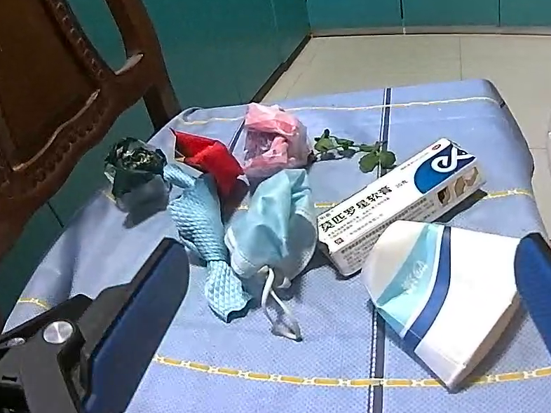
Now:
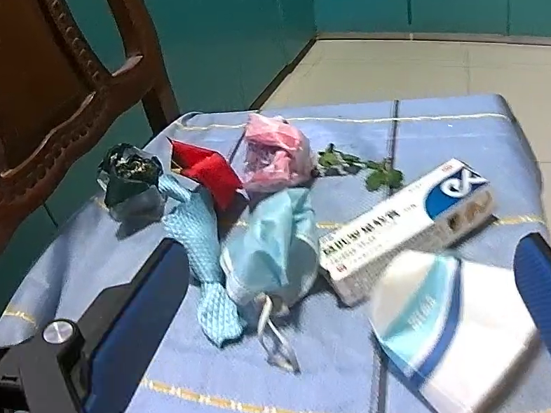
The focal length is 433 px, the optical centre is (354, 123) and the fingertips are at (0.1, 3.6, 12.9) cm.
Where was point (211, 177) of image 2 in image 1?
[213, 164]
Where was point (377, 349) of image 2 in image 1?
[374, 315]
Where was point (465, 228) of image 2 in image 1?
[454, 201]
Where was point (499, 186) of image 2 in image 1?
[486, 163]
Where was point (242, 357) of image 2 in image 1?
[248, 329]
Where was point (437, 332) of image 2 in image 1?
[428, 294]
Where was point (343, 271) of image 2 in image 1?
[340, 243]
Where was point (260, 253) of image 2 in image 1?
[262, 227]
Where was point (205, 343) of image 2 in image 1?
[211, 318]
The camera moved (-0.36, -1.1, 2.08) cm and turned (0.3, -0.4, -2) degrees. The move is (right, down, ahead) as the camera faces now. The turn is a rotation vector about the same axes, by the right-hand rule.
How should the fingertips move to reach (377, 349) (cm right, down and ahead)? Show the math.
Match in image 1: (374, 315)
Lens distortion: too large to triangulate
Depth ≈ 23.0 cm
Right of the camera ≈ 1.3 cm
Down from the camera ≈ 13.3 cm
Offset = (right, down, depth) − fingertips = (1.3, 13.3, 23.0) − (0.1, 3.6, 12.9) = (1.2, 9.7, 10.1) cm
Is that point where the fingertips would close? no
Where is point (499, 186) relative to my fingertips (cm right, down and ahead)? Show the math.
Match in image 1: (486, 163)
Lens distortion: too large to triangulate
Depth ≈ 34.1 cm
Right of the camera ≈ 12.0 cm
Down from the camera ≈ 5.2 cm
Offset = (right, down, depth) − fingertips = (12.0, 5.2, 34.1) − (0.1, 3.6, 12.9) = (11.9, 1.6, 21.2) cm
Is that point where the fingertips would close? no
